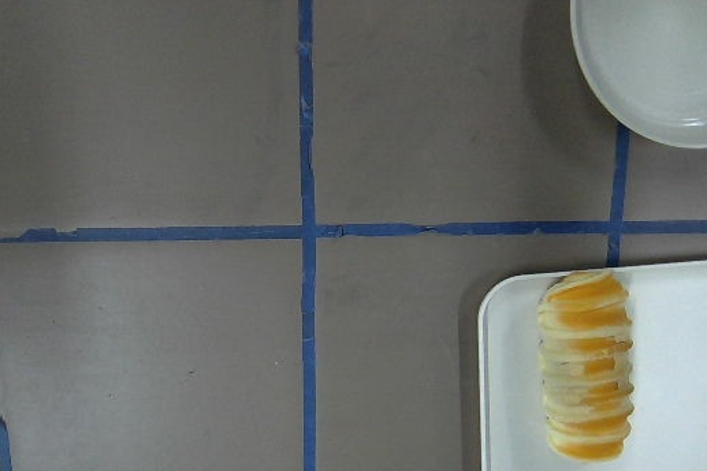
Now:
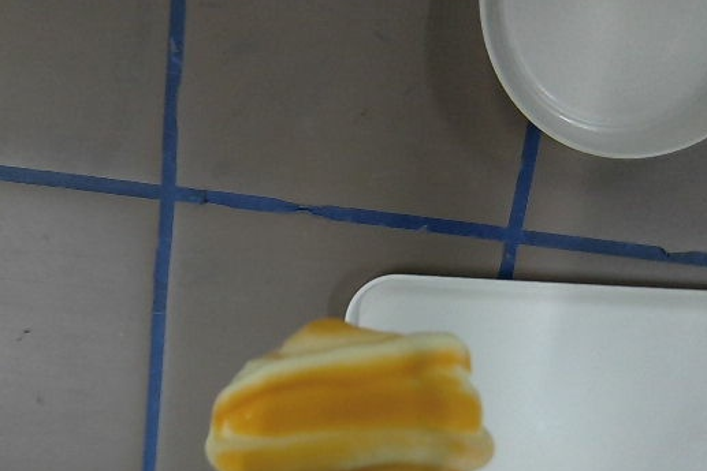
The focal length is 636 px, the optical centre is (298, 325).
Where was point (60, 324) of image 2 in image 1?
[221, 361]
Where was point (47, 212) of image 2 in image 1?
[202, 263]
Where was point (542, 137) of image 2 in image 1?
[631, 136]
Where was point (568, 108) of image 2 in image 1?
[652, 111]
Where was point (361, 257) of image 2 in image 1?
[484, 265]
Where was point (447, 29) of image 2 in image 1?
[539, 57]
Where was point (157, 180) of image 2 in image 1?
[299, 222]
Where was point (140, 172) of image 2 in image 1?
[283, 217]
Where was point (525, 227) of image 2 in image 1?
[625, 218]
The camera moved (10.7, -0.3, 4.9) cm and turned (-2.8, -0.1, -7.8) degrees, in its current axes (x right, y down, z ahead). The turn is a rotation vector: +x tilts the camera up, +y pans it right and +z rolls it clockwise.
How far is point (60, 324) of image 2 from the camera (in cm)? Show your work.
Same point in image 1: (221, 361)
Lens distortion: small
With the camera's turn undone = (221, 361) rotated by (2.8, 0.1, 7.8) degrees = (220, 319)
Parallax in x = 220 - 60 = 160 px
Pixels from centre = 220 - 298 = -78 px
Depth = (focal length × move right - pixels from centre × move ahead) / parallax = (636 × 10.7 - (-78) × 4.9) / 160 = (6805.2 - (-382.2)) / 160 = 7187.4 / 160 = 44.9 cm
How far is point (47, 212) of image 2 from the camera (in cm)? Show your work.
Same point in image 1: (202, 263)
Lens distortion: small
With the camera's turn undone = (202, 263) rotated by (2.8, 0.1, 7.8) degrees = (214, 219)
Parallax in x = 214 - 47 = 167 px
Pixels from centre = 214 - 298 = -84 px
Depth = (focal length × move right - pixels from centre × move ahead) / parallax = (636 × 10.7 - (-84) × 4.9) / 167 = (6805.2 - (-411.6)) / 167 = 7216.8 / 167 = 43.2 cm
